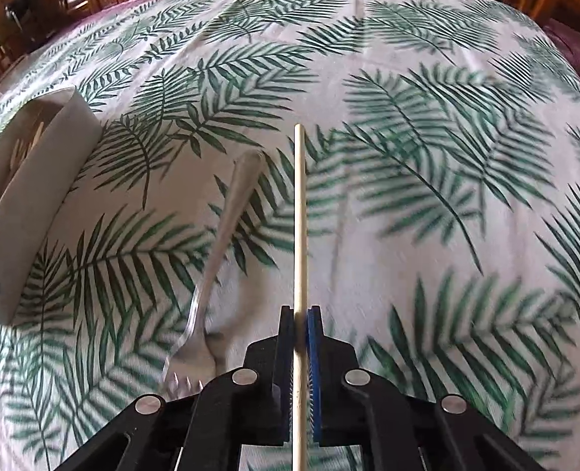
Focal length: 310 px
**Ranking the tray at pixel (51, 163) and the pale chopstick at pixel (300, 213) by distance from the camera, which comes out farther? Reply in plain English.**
As for the tray at pixel (51, 163) and the pale chopstick at pixel (300, 213), the farther away is the tray.

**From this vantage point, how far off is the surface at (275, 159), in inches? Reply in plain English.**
The depth of the surface at (275, 159) is 7.6 inches.

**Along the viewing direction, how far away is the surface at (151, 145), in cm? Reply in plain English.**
The surface at (151, 145) lies at roughly 21.8 centimetres from the camera.

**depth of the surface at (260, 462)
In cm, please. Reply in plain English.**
Looking through the camera, the surface at (260, 462) is about 11.2 centimetres away.

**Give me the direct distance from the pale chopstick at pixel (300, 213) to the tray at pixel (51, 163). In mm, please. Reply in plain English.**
As the crow flies, the pale chopstick at pixel (300, 213) to the tray at pixel (51, 163) is 202 millimetres.

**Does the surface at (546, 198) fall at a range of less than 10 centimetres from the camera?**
no

